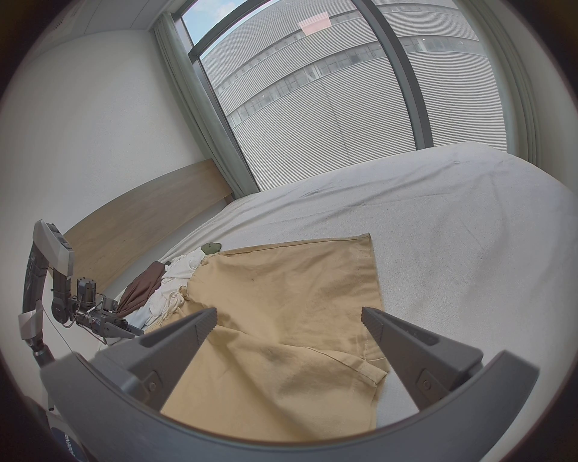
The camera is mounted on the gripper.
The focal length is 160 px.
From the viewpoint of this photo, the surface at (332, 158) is 105.7 cm away.
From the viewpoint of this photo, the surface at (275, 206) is 66.5 cm away.
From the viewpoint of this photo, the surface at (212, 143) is 115.9 cm away.
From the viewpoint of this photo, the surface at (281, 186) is 113.3 cm away.
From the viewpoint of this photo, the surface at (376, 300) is 17.0 cm away.
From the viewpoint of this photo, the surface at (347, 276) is 21.3 cm away.
